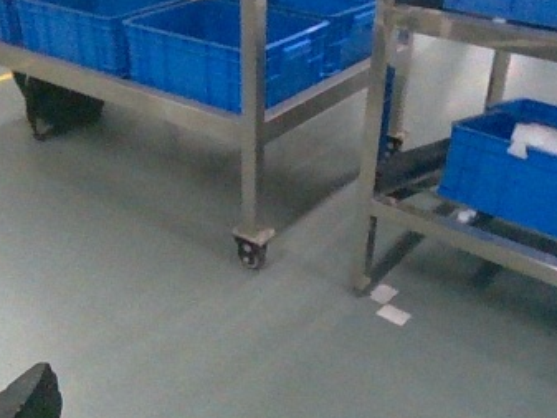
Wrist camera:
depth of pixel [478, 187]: 1.4 metres
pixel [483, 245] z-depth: 1.3 metres
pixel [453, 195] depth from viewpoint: 1.5 metres
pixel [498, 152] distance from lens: 1.4 metres
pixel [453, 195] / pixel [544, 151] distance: 0.2 metres
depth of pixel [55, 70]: 1.9 metres
